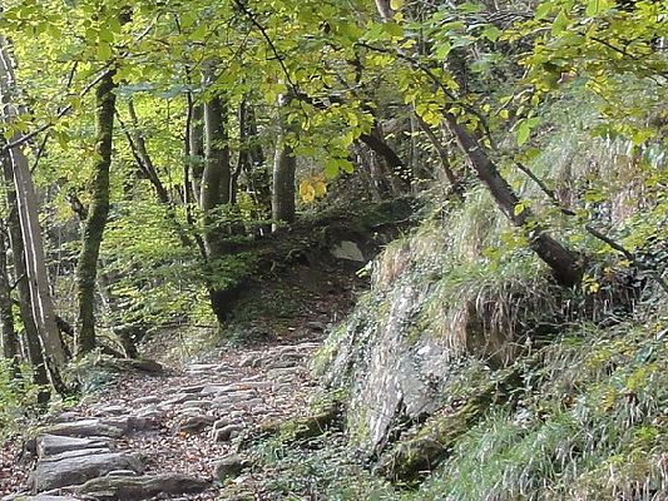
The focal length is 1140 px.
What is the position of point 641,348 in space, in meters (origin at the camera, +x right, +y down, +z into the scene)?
(1.29, 0.43, 5.38)

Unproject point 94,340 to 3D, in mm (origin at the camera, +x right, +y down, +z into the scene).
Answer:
(-2740, 1029, 12852)

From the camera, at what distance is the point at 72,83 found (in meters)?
4.00

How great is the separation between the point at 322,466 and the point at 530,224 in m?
2.32

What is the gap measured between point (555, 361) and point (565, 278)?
20.8 inches

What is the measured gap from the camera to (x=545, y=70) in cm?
380

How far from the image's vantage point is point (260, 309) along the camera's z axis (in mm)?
13891

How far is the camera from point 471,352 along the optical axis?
20.7 ft

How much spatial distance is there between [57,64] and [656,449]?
4.00 meters

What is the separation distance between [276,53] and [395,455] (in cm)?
282

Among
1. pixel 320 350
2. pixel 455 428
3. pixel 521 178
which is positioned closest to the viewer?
pixel 455 428

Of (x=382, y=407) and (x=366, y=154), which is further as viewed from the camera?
(x=366, y=154)

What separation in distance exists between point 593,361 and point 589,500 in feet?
3.12

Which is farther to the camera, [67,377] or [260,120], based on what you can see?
[260,120]

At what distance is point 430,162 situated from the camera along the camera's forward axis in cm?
1268

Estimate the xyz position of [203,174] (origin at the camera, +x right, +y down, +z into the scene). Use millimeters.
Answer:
(-1710, -984, 14802)

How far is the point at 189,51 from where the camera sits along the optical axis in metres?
4.01

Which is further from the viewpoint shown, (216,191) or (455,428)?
(216,191)

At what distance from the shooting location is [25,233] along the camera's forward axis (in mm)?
10953

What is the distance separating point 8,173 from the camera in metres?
12.0

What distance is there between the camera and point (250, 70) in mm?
4080

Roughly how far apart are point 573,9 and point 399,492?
2.71 meters

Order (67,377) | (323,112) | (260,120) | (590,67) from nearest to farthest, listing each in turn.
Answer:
(590,67) → (323,112) → (67,377) → (260,120)
